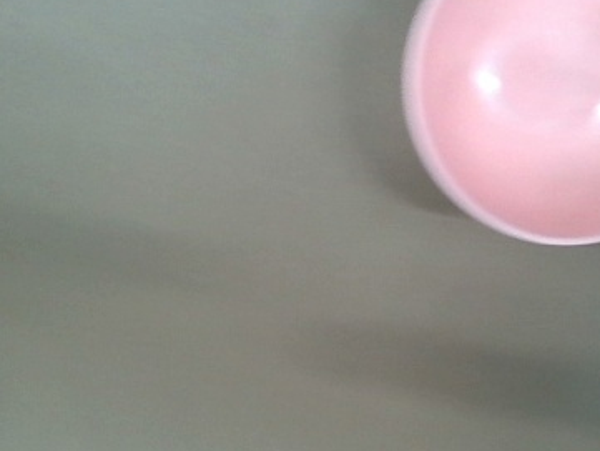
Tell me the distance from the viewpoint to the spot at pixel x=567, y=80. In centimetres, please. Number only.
29.3
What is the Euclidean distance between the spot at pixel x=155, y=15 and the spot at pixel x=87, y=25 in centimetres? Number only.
3.6
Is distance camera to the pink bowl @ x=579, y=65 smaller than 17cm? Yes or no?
no
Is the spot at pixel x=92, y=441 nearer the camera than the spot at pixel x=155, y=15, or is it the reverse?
spot at pixel x=155, y=15
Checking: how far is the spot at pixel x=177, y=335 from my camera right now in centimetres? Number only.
37.1
